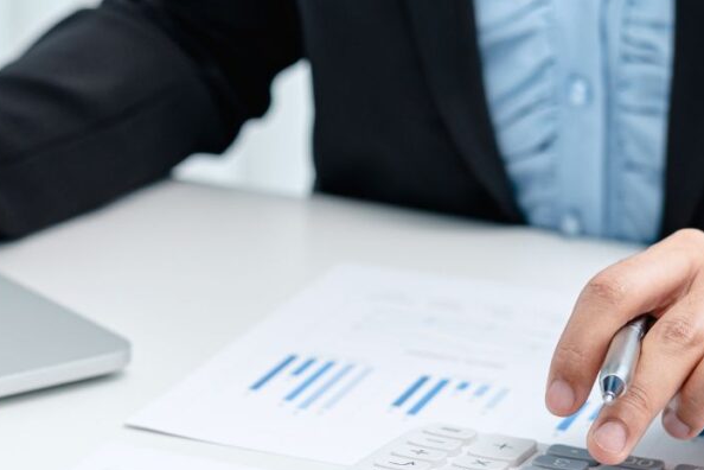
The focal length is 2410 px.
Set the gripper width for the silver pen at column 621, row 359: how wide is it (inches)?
about 0.4 in
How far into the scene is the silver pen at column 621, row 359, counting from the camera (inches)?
about 30.1 in
